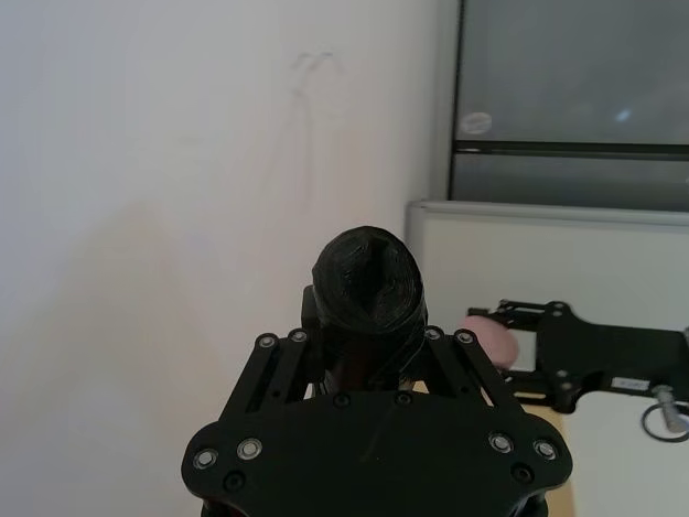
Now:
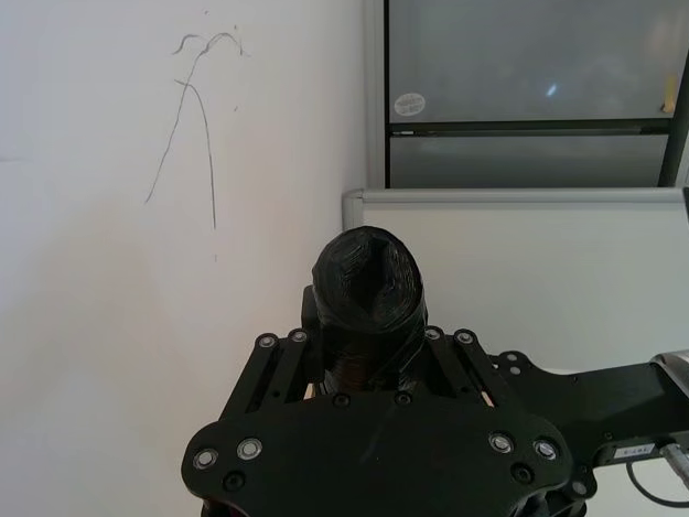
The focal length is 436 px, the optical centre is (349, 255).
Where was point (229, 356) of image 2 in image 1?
hidden
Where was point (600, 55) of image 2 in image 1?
[677, 82]
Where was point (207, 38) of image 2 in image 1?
[316, 59]
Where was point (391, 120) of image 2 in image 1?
[458, 137]
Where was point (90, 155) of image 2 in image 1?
[235, 145]
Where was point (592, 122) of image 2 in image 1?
[664, 149]
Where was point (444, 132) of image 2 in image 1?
[509, 152]
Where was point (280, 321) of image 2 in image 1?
hidden
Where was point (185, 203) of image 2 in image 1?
[287, 190]
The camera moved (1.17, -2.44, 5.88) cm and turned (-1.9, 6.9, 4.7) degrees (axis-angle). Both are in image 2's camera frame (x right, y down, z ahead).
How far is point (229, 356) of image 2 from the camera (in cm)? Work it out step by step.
Same point in image 1: hidden, so can't triangulate
Depth by eye ≈ 38.8 cm
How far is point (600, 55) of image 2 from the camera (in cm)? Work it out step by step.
Same point in image 1: (677, 82)
Lens distortion: small
Without the rotation = (677, 82) rotated by (1.9, -6.9, -4.7) degrees = (591, 56)
Disparity in x = 591 − 600 = -9 px, too small to triangulate
Depth by eye ≈ 104.5 cm
